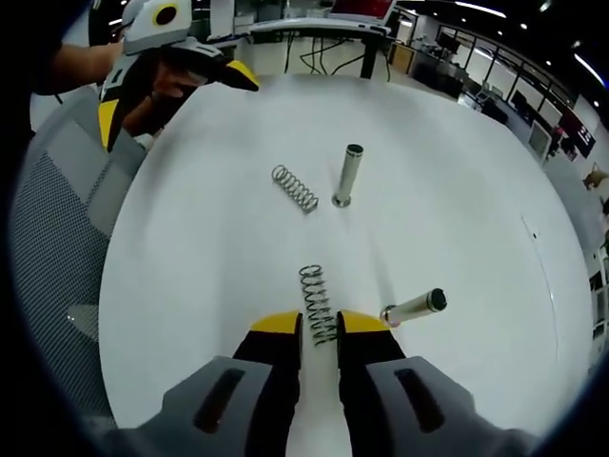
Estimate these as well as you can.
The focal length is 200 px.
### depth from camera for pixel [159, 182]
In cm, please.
17.6 cm

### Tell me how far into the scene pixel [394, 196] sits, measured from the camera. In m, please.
0.186 m

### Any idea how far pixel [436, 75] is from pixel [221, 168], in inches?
205.2 in

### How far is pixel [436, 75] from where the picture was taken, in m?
2.965 m

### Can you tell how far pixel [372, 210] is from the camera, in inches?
6.8 in

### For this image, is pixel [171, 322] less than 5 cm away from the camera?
nope

